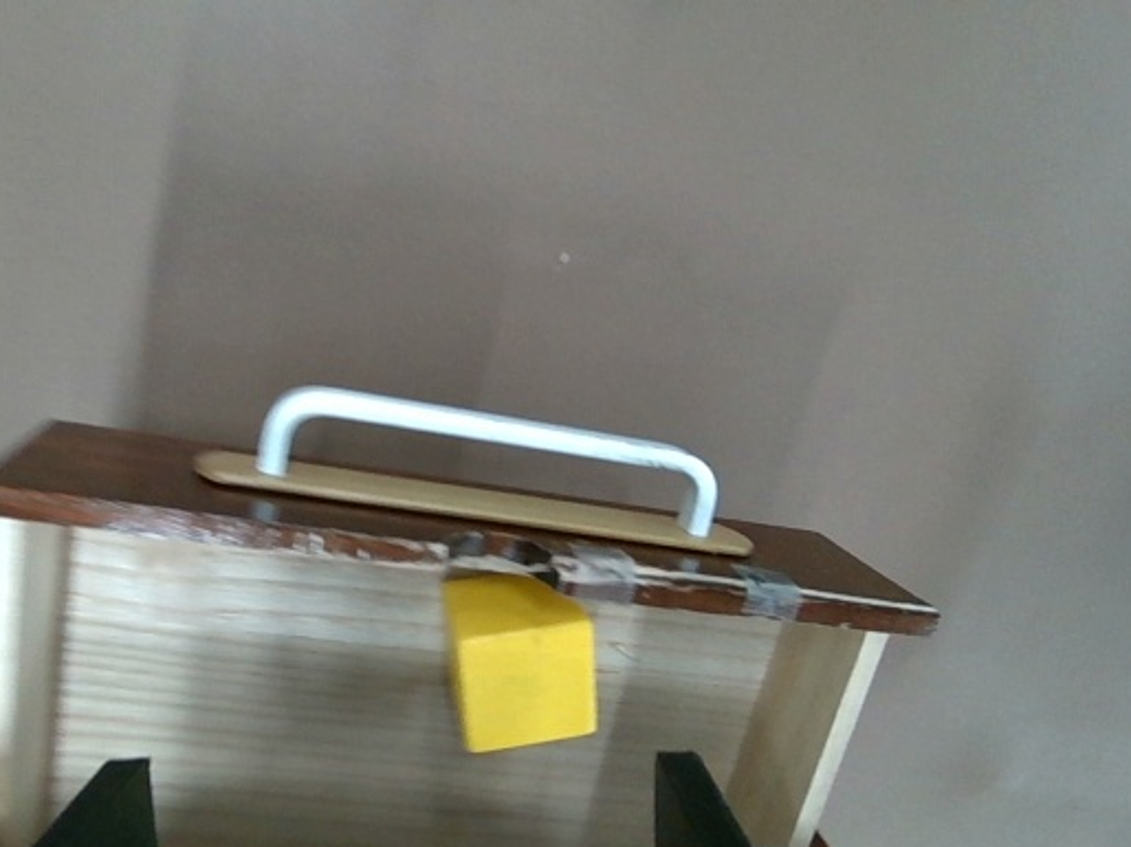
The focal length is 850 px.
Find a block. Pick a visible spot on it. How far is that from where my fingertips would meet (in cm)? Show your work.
Where the fingertips would meet: at (406, 771), depth ≈ 16.4 cm
Block: at (518, 634), depth ≈ 29.9 cm
Forward = object depth − fingertip depth = 29.9 − 16.4 = 13.5 cm
Right of the fingertips ≈ 3.0 cm
Down from the fingertips ≈ 0.1 cm
Distance = √(forward² + right² + down²) = √(13.5² + 3.0² + 0.1²) = 13.8 cm
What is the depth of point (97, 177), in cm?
38.7
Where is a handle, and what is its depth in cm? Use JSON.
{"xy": [304, 403], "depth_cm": 28.4}
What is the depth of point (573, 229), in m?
0.427
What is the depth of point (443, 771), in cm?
37.4
